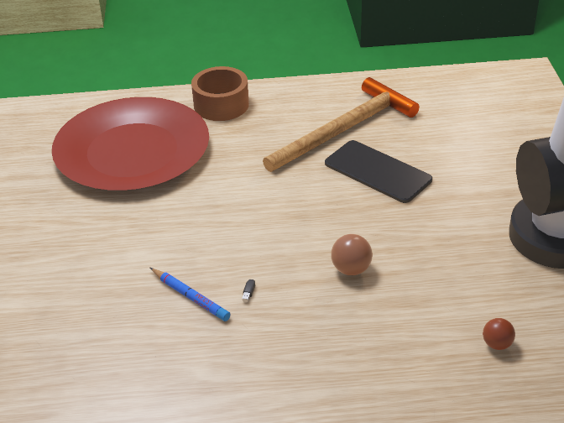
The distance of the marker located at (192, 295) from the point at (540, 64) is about 0.82m.
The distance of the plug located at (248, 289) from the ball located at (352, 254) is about 0.15m.
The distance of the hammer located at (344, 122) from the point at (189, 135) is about 0.25m.
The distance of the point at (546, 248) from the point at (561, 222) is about 0.04m.
